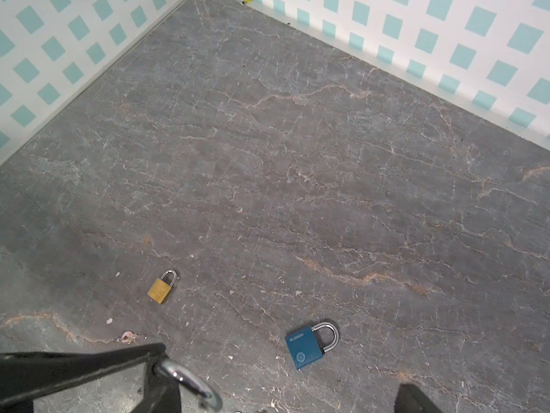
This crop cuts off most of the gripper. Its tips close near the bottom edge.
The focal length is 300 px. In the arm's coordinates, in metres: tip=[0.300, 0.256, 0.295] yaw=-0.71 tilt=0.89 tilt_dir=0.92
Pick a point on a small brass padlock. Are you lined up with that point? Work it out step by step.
Small brass padlock: at (160, 290)
Spot straight below the gripper: (299, 386)
Gap right in the picture ≈ -0.182 m
Gap up in the picture ≈ 0.111 m
Picture right, in the arm's axes = (cos(yaw), sin(yaw)) = (cos(-0.71), sin(-0.71)) = (0.758, -0.652)
Picture up, in the arm's axes = (-sin(yaw), cos(yaw)) = (0.652, 0.758)
Move = gap right * picture right + gap up * picture up = -0.182 * (0.758, -0.652) + 0.111 * (0.652, 0.758) = (-0.066, 0.203) m
Target = tip + move = (0.300, 0.256) + (-0.066, 0.203) = (0.234, 0.459) m
Distance to move = sqrt((-0.066)^2 + 0.203^2) = 0.213 m
Lined up (within 0.02 m)? 0.213 >= 0.02, so no
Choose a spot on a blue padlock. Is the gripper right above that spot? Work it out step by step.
Blue padlock: at (306, 349)
Spot straight below the gripper: (299, 386)
Gap right in the picture ≈ 0.010 m
Gap up in the picture ≈ 0.038 m
Picture right, in the arm's axes = (cos(yaw), sin(yaw)) = (cos(-0.71), sin(-0.71)) = (0.758, -0.652)
Picture up, in the arm's axes = (-sin(yaw), cos(yaw)) = (0.652, 0.758)
Move = gap right * picture right + gap up * picture up = 0.010 * (0.758, -0.652) + 0.038 * (0.652, 0.758) = (0.032, 0.022) m
Target = tip + move = (0.300, 0.256) + (0.032, 0.022) = (0.332, 0.278) m
Distance to move = sqrt(0.032^2 + 0.022^2) = 0.039 m
Lined up (within 0.02 m)? 0.039 >= 0.02, so no
